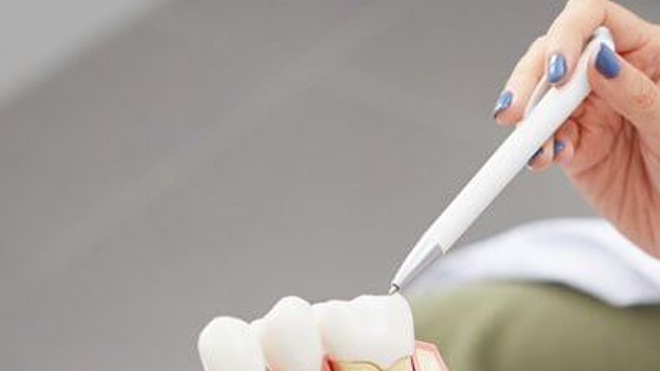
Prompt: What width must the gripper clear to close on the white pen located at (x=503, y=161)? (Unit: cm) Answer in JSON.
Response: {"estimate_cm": 1.1}

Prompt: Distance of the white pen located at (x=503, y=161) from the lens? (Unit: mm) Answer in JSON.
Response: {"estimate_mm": 852}

